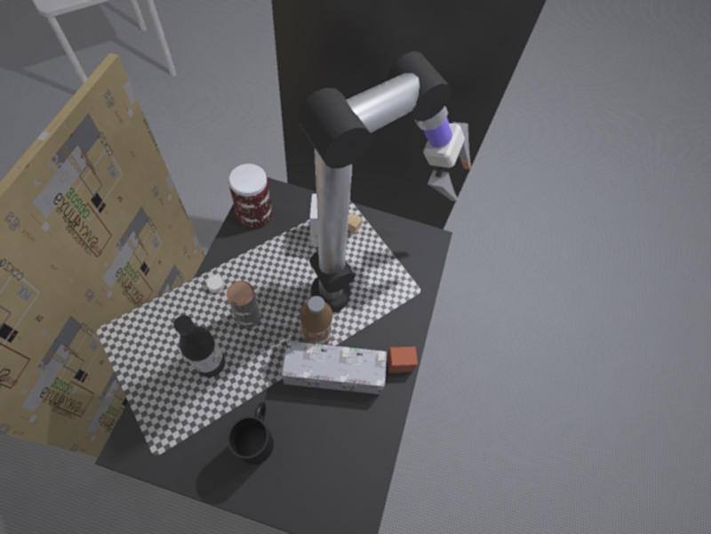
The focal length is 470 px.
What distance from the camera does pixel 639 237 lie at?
2067 mm

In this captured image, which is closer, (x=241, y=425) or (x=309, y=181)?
(x=241, y=425)

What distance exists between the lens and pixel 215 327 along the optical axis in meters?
1.013

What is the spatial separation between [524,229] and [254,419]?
5.163ft

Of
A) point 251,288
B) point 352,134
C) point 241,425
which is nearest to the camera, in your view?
point 352,134

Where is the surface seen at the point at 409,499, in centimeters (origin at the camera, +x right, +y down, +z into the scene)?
(17.4, 75.0, 151.9)

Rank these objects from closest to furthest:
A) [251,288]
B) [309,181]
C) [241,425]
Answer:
[241,425] < [251,288] < [309,181]

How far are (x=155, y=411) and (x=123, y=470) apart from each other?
112 millimetres

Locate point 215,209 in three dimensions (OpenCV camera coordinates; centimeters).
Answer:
(-58.6, -24.0, 197.2)

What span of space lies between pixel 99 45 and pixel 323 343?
7.350 ft

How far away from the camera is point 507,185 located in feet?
7.040

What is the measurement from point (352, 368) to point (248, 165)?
496 mm

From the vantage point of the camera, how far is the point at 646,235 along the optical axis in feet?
6.805

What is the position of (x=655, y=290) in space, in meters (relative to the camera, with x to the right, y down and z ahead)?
(1.241, 0.097, 1.948)

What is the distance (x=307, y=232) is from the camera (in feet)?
3.738

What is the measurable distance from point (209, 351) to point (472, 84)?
0.814m

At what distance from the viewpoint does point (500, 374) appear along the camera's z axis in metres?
1.734

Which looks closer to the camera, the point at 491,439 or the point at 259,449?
the point at 259,449

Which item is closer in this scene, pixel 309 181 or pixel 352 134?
pixel 352 134

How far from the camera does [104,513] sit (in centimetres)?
144.0

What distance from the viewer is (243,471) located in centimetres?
88.9

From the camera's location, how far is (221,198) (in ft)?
6.556

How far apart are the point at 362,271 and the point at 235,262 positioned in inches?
11.62
